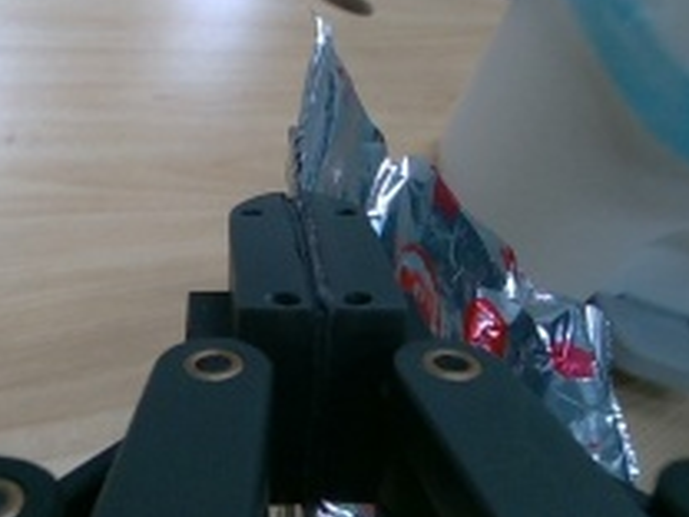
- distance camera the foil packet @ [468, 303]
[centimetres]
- It's roughly 13.4 centimetres from the lens.
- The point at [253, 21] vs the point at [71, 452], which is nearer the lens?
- The nearer one is the point at [71, 452].
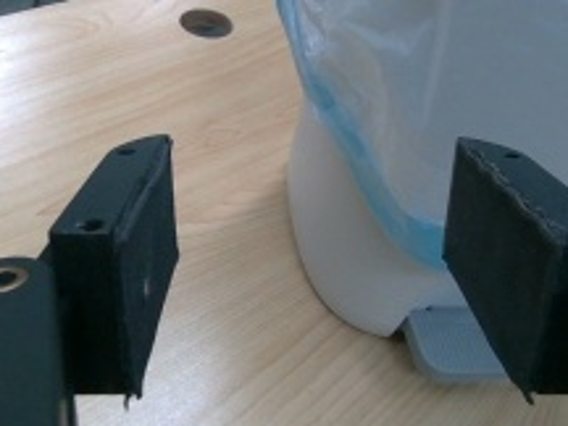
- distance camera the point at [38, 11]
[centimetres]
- It's roughly 48.2 centimetres from the lens.
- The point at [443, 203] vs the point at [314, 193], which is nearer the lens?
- The nearer one is the point at [443, 203].
